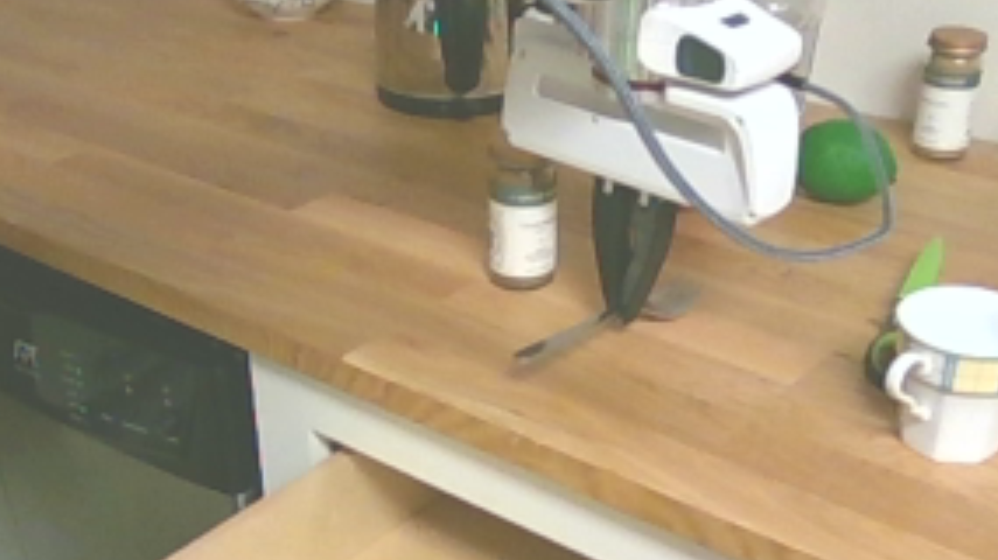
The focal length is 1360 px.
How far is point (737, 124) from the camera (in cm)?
74.7
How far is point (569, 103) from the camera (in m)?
0.834
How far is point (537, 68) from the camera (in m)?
0.841
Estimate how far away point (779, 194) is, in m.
0.768
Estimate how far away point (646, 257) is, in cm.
84.7
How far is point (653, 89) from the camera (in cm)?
77.9
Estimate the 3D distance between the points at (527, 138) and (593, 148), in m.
0.055
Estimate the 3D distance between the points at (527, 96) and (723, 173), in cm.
15.0
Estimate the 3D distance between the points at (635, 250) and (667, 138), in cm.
8.4
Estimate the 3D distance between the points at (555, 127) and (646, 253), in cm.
9.7
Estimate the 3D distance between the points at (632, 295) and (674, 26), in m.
0.187
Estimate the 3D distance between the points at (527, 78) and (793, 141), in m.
0.178
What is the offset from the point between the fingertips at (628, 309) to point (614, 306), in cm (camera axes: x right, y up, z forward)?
-1.0, 0.2, -0.6
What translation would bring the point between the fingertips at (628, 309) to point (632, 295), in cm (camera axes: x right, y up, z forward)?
-0.1, 0.7, -2.1
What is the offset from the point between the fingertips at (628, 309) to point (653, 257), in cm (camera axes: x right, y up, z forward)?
1.1, 3.0, -3.5
